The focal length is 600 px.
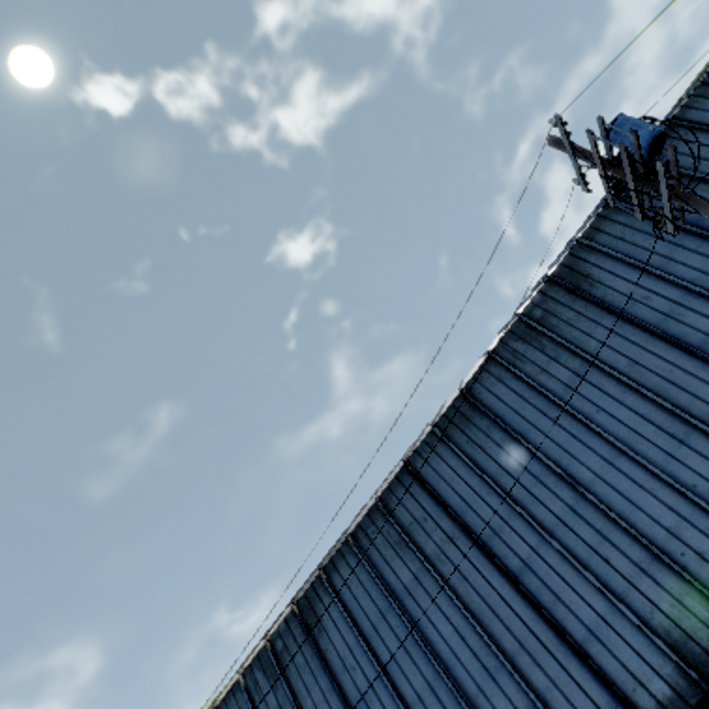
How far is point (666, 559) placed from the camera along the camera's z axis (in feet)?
40.6

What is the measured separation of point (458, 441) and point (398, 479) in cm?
232

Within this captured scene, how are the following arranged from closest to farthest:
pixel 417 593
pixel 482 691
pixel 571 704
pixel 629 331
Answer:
pixel 571 704 → pixel 482 691 → pixel 629 331 → pixel 417 593

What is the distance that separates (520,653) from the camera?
1377 centimetres

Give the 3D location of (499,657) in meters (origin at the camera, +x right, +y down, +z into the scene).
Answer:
(3.55, 7.28, 13.94)

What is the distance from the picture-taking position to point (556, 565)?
14064mm

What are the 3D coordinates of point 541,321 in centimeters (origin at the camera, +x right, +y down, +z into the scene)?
(559, -97, 1731)

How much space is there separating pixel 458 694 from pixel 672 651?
523 cm

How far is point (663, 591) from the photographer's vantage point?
12.3 m

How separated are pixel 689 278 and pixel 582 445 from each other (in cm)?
512

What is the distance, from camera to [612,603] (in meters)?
12.9

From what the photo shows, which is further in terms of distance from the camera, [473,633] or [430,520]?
[430,520]

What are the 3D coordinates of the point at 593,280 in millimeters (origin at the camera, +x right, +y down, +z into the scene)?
(6933, -2124, 16698)

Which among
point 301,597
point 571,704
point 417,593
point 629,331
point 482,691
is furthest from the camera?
point 301,597

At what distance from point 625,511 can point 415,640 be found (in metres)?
6.58

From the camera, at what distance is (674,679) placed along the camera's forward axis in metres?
11.5

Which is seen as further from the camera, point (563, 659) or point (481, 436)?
point (481, 436)

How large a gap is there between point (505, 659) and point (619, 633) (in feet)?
9.32

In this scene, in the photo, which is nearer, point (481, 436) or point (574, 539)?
point (574, 539)

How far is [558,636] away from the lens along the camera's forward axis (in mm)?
13359

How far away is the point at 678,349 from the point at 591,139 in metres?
7.18

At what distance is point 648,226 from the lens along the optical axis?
1625cm

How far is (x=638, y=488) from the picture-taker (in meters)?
13.5
